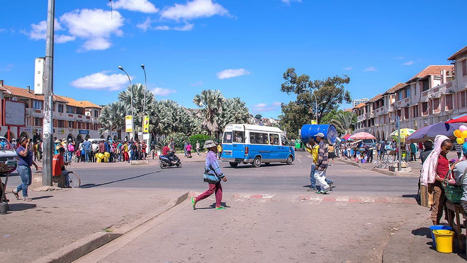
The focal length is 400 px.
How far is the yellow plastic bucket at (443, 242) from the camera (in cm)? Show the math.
Edges: (443, 229), (443, 253)
True span: about 30.8 cm
Span in the image = 253 - 229 = 24 px
Distance from the camera = focal length * true span / span in the image = 400 * 30.8 / 24 = 513.3 cm
